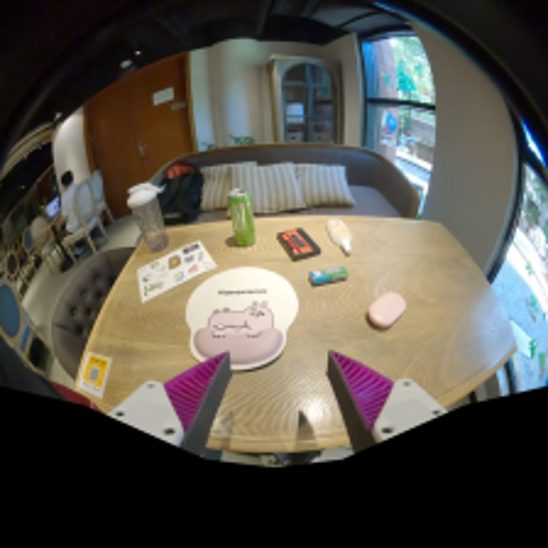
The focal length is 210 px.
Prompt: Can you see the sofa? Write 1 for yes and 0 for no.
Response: 1

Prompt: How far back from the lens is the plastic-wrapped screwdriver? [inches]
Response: no plastic-wrapped screwdriver visible

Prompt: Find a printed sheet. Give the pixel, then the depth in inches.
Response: (174, 270), 20.5 inches

